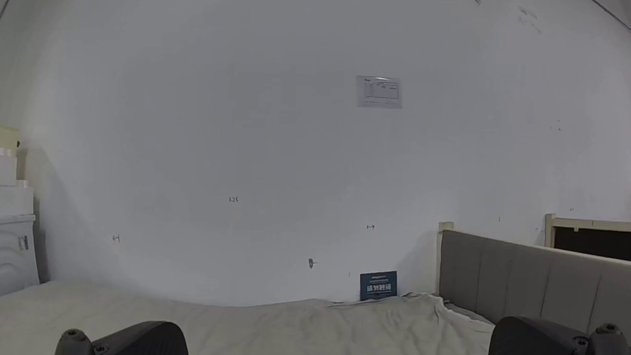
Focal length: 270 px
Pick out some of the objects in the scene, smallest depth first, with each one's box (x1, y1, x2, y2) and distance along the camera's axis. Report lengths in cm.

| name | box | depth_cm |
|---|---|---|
| dark blue sign | [360, 271, 397, 301] | 122.1 |
| white paper notice | [357, 76, 402, 108] | 126.6 |

